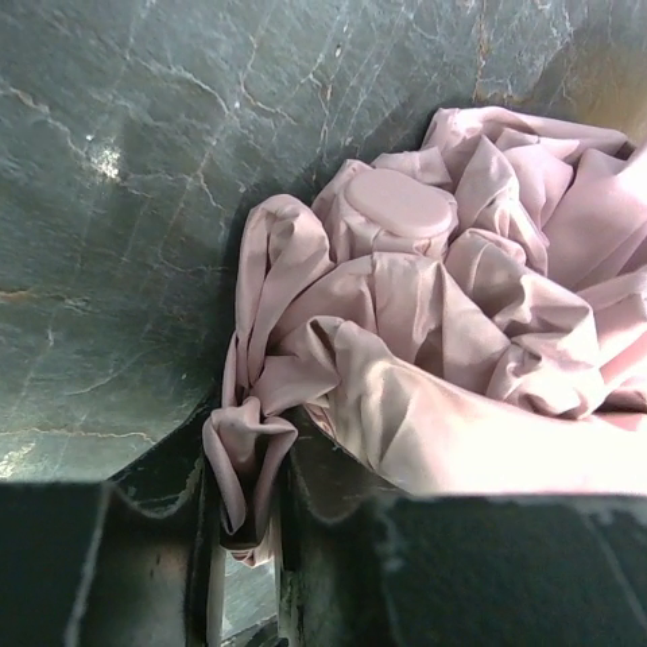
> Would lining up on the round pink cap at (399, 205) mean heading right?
yes
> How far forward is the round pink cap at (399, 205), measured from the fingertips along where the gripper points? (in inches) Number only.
0.6
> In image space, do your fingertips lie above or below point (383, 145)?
below
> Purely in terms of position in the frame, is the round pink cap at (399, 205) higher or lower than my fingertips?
higher
